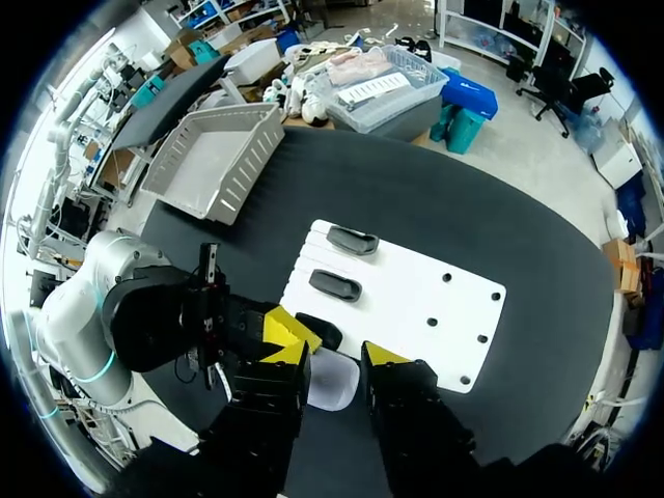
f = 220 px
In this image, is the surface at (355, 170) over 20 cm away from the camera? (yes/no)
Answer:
Yes
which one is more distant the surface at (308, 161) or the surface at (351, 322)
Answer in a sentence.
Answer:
Of the surface at (308, 161) and the surface at (351, 322), the one sitting further away is the surface at (308, 161).
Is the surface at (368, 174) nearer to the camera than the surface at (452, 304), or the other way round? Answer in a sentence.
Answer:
Looking at the surface at (452, 304) and the surface at (368, 174), what sits nearer the lens is the surface at (452, 304).
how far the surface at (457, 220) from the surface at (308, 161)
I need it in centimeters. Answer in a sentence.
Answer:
Measured in 3D, the distance from the surface at (457, 220) to the surface at (308, 161) is 26.2 cm.
